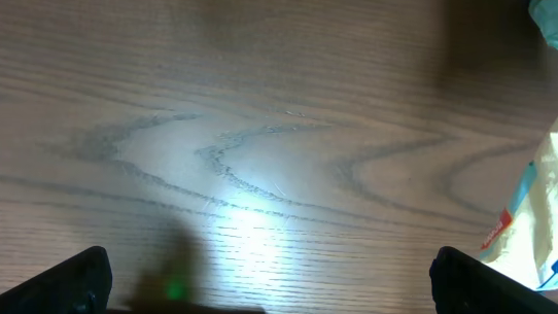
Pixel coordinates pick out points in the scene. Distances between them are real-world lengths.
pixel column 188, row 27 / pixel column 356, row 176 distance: 18.1 centimeters.
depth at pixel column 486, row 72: 28.1 centimeters.
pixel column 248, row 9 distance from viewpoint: 23.9 centimeters.
